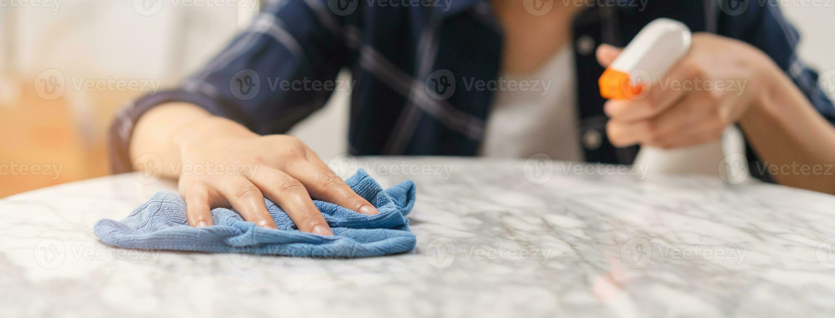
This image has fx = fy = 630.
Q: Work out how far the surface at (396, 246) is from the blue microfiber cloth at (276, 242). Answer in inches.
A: The distance is about 3.2 in.
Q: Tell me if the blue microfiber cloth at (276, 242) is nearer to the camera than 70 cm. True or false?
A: True.
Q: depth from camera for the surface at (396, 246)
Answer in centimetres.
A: Looks like 42.7 cm.
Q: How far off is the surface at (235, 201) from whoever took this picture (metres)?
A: Around 0.464 m.
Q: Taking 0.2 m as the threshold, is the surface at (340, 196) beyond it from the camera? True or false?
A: True.
